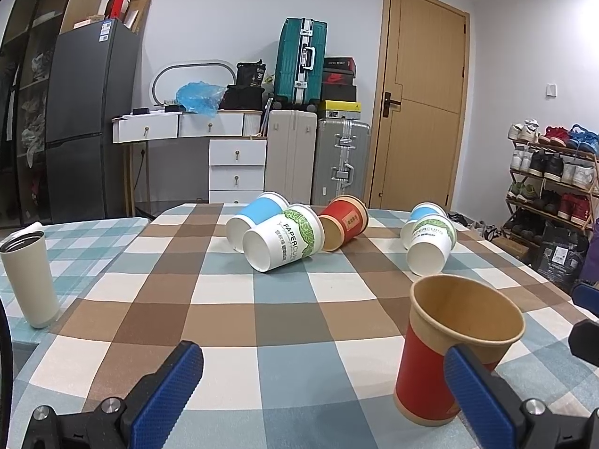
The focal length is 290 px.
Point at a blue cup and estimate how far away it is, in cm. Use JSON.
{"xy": [253, 218], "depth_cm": 37.2}
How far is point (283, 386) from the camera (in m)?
0.191
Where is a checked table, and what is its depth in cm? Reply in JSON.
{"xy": [255, 388], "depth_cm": 18.5}
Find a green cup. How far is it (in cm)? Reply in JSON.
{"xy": [283, 244], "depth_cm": 33.3}
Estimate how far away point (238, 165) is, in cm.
166.3
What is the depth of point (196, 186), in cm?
203.5
